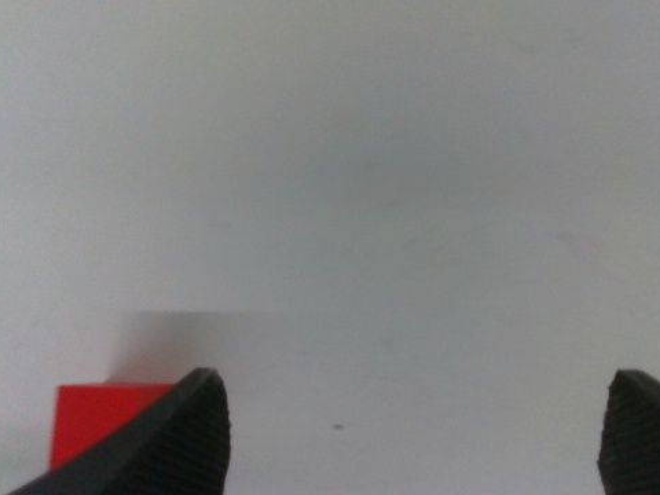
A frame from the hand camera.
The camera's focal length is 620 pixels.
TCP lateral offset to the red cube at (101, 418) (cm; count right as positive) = -16.2
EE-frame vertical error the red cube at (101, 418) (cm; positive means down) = +13.6
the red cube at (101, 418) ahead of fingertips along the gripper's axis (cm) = 19.1
